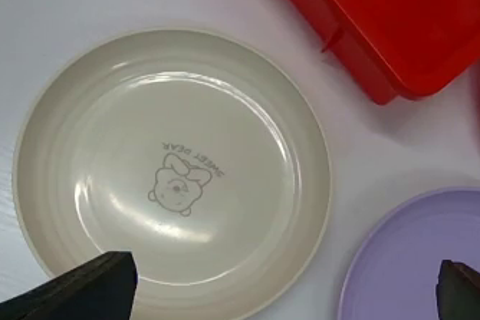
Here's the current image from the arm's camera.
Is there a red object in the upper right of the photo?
Yes, there is a red plastic object there.
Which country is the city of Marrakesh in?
Morocco
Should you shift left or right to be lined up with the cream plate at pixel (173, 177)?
left
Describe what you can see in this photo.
A cream plate with a small bear drawing in its middle sits on a pale surface. Part of a purple plate is at the lower right, and part of a red plastic container is at the upper right. Dark gripper fingers show at the bottom left and bottom right edges.
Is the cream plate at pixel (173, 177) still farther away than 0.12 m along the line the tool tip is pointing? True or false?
true
